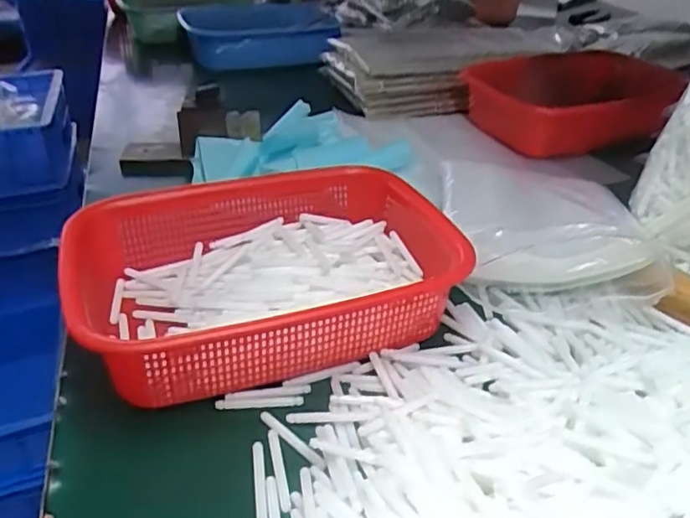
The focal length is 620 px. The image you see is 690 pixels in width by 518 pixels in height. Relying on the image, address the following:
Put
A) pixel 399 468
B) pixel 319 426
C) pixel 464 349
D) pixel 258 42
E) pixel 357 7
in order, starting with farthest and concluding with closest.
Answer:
pixel 357 7
pixel 258 42
pixel 464 349
pixel 319 426
pixel 399 468

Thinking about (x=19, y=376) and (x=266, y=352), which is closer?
(x=266, y=352)

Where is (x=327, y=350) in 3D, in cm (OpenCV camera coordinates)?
(-1.2, 6.3, 42.3)

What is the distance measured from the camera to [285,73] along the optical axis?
933 mm

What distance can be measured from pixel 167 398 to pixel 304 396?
9.0 cm

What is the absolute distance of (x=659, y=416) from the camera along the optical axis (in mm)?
372

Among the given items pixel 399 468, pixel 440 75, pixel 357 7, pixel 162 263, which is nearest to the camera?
pixel 399 468

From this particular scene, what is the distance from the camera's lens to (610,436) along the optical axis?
367 mm

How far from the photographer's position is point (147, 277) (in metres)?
0.508

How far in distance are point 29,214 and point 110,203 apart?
0.547m

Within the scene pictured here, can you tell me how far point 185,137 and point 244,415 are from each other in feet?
1.322

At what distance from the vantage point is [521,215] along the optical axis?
1.825 feet

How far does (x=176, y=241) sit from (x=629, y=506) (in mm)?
379

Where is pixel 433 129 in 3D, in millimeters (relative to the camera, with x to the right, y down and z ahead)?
(123, -179, 854)

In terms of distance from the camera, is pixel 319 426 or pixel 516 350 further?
pixel 516 350

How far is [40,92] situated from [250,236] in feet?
1.992

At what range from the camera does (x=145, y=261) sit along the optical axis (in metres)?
0.522

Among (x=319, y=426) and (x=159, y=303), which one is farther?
(x=159, y=303)

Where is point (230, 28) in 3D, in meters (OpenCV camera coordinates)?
(-0.155, -0.312, 0.835)

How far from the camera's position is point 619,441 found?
363mm

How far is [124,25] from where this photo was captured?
3.316ft

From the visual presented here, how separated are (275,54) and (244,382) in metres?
0.759

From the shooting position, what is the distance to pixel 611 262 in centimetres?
49.1
